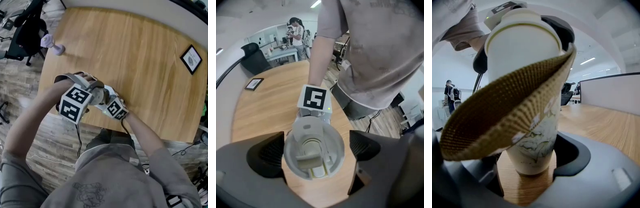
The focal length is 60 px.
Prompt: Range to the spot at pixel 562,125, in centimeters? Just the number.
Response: 22.2

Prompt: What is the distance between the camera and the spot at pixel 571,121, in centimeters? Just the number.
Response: 24.2

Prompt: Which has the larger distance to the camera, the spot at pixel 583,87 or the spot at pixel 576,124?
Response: spot at pixel 583,87

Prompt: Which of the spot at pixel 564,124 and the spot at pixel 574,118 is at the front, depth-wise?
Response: spot at pixel 564,124

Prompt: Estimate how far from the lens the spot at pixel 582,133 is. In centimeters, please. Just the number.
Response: 15.6

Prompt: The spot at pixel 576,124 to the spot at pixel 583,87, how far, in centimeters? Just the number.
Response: 56.9

